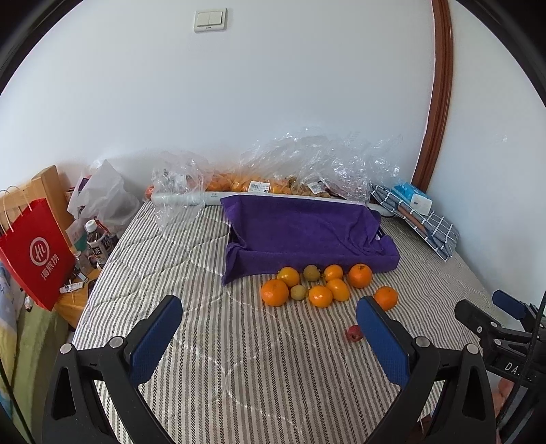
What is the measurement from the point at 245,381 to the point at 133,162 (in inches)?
26.68

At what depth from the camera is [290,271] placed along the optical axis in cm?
31.7

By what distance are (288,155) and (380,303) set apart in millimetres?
465

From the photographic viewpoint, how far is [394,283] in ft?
1.129

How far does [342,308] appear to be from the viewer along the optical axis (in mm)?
301

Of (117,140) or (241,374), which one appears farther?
(117,140)

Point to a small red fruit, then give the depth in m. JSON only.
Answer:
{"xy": [355, 333], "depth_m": 0.246}

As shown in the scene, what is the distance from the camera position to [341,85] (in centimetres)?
48.3

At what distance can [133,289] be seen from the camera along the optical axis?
0.287 m

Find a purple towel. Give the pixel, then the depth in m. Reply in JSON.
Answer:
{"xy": [307, 236], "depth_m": 0.434}

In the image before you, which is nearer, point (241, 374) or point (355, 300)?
point (241, 374)

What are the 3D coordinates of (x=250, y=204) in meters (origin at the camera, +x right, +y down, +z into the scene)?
(-0.044, -0.075, 0.484)

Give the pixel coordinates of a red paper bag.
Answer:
(33, 252)

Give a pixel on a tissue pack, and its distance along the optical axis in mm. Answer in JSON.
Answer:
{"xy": [413, 200], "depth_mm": 520}

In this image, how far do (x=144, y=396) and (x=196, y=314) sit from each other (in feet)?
0.473

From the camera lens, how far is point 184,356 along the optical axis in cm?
21.6

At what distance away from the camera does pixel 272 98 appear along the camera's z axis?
50.2cm

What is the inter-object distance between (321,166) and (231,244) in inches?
14.98

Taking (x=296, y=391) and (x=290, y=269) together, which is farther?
(x=290, y=269)

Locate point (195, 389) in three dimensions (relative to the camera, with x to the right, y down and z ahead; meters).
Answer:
(-0.086, 0.177, 0.184)

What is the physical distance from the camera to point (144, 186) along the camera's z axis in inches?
23.84
